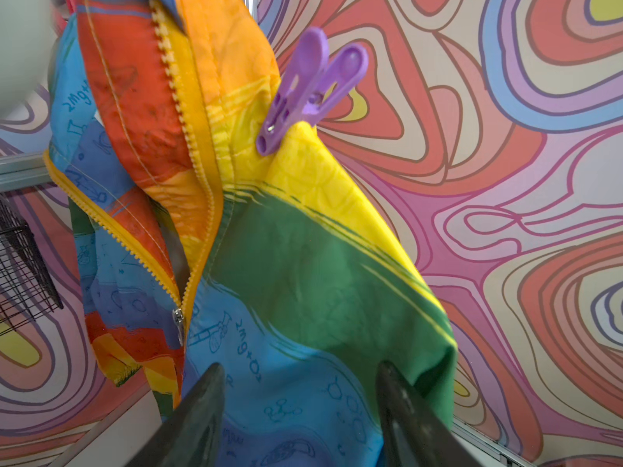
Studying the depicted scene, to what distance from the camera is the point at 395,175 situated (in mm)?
454

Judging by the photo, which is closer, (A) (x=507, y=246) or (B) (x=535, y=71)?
(B) (x=535, y=71)

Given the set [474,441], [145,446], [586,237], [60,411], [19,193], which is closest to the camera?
[145,446]

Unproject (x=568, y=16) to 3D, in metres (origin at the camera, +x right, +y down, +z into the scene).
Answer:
(0.276, -0.219, 0.290)

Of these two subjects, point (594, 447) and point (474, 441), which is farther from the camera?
point (474, 441)

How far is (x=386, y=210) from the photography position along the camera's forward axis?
486 millimetres

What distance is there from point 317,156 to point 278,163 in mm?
17

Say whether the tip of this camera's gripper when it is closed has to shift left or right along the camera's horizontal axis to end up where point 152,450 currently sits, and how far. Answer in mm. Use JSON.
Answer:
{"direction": "left", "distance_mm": 32}

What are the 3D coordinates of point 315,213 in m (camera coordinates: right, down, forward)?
(0.001, -0.007, 0.101)

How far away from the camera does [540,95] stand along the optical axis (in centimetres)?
32.3

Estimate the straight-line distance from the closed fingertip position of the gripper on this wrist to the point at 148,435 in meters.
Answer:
0.561

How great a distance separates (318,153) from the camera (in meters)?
0.097

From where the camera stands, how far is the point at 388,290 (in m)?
0.094

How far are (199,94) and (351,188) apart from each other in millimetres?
69

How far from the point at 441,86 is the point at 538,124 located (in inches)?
4.92

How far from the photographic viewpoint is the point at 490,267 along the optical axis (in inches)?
16.79

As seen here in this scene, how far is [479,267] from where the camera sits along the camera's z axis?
1.429ft

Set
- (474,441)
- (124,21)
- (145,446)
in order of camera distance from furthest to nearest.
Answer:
(474,441) → (124,21) → (145,446)

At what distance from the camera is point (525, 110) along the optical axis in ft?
1.099

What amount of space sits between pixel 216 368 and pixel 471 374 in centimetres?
58.7

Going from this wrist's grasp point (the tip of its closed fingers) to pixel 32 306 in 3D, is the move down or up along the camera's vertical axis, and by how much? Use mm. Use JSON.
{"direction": "down", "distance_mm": 50}

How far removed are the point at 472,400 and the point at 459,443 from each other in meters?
0.624

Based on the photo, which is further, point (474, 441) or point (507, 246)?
point (474, 441)

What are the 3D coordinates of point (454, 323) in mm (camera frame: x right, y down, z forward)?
(262, 156, 497)

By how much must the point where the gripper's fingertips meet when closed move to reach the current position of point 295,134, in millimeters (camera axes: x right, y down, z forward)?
(-2, -84, 2)

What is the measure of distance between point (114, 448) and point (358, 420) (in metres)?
0.572

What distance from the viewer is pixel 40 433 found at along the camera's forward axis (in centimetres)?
41.4
